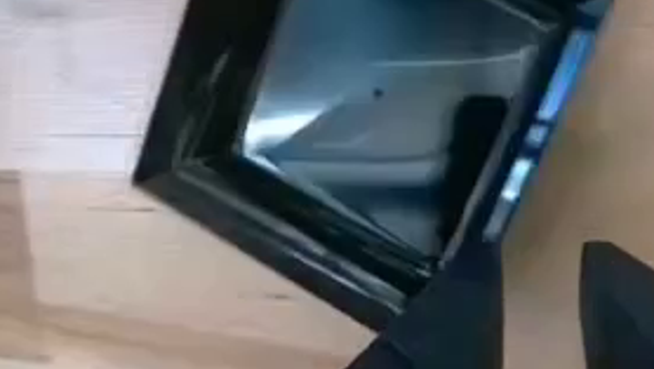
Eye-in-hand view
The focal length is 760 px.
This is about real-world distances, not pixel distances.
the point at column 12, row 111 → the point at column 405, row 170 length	10.0 centimeters
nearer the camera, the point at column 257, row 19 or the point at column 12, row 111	the point at column 257, row 19
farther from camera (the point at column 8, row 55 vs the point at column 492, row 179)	the point at column 8, row 55
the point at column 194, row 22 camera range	12.9 centimeters
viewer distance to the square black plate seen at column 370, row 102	12.6 centimeters
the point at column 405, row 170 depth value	12.4 centimeters
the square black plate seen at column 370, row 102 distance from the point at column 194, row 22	3.1 centimeters
